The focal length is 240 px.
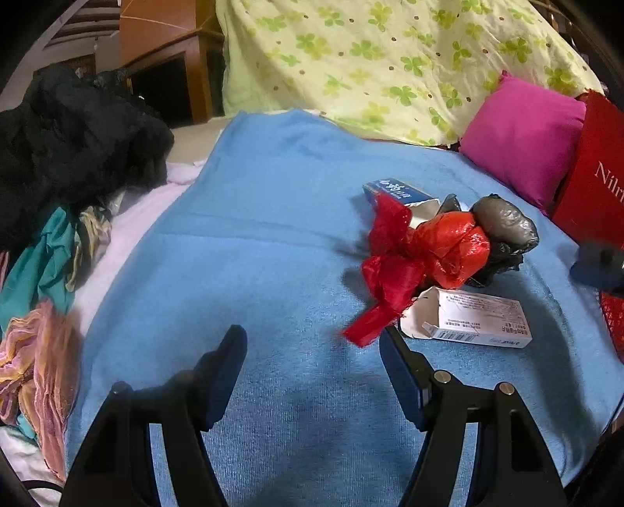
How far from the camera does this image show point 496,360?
144 millimetres

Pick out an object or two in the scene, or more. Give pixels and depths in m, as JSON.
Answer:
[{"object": "red bag", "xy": [421, 257], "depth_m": 0.167}, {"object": "blue blanket", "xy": [253, 242], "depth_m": 0.260}]

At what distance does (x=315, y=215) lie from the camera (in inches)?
11.81

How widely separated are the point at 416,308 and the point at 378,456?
0.118 metres

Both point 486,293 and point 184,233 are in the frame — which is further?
point 184,233

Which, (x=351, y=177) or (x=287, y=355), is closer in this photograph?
(x=287, y=355)

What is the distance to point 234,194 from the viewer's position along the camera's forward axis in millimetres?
351

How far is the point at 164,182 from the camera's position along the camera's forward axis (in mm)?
452

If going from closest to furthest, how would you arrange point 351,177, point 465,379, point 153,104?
point 465,379 < point 351,177 < point 153,104

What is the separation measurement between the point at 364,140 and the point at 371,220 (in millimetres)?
414

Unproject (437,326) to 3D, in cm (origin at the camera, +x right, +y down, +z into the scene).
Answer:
(9.2, 4.3, 15.3)

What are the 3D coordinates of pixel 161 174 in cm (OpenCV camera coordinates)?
(-35.2, -22.1, 45.2)

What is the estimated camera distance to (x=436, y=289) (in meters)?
0.169

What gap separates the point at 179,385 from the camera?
0.222ft

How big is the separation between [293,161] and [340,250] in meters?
0.290

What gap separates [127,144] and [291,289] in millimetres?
388

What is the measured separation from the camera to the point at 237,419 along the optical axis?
0.133m

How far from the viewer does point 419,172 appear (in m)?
0.412
